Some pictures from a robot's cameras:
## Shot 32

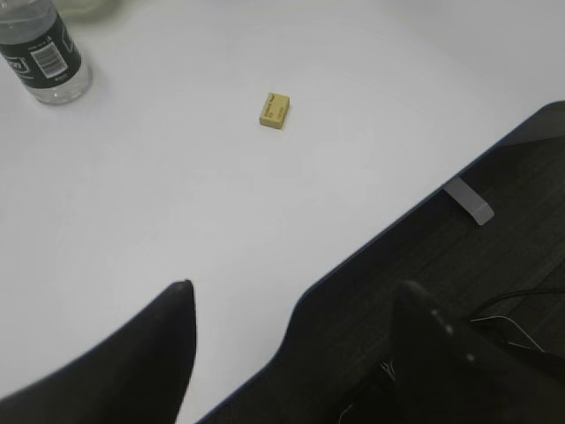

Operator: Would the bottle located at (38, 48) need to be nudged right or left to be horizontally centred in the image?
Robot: right
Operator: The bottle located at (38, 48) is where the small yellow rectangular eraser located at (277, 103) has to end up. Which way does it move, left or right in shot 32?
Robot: left
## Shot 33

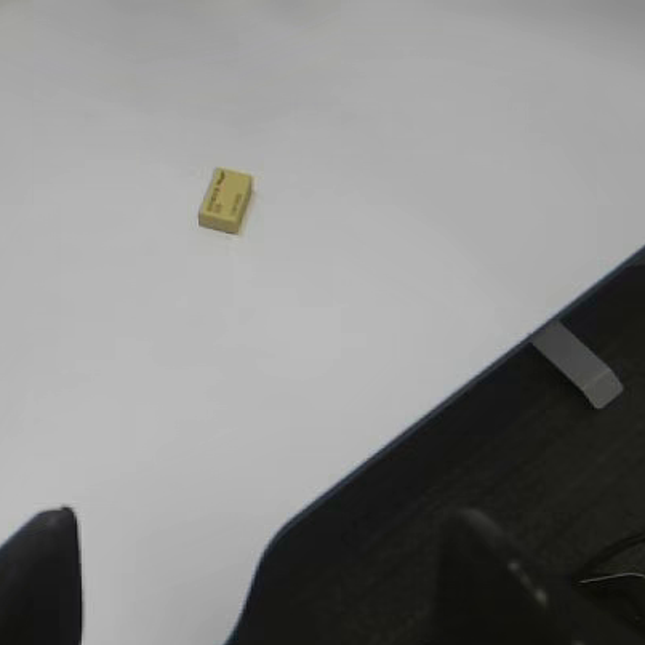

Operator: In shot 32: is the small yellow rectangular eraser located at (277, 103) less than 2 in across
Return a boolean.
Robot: true
